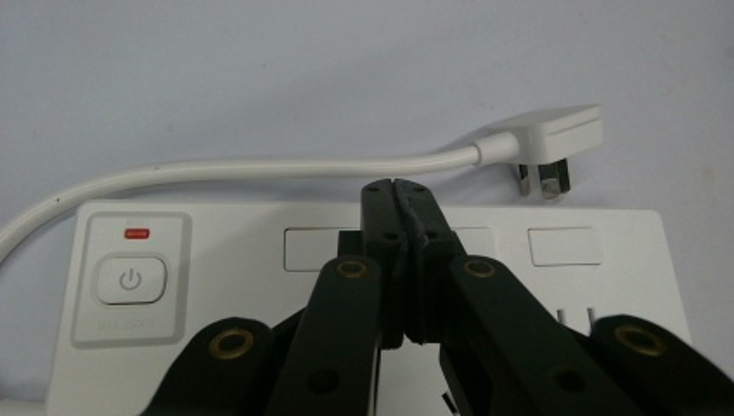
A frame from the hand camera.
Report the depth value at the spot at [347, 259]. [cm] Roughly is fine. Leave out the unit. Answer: 8
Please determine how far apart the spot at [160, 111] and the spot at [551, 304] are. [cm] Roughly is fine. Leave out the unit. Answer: 17
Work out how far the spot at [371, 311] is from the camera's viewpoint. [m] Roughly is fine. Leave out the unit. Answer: 0.06
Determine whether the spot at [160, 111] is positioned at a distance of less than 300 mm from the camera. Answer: yes
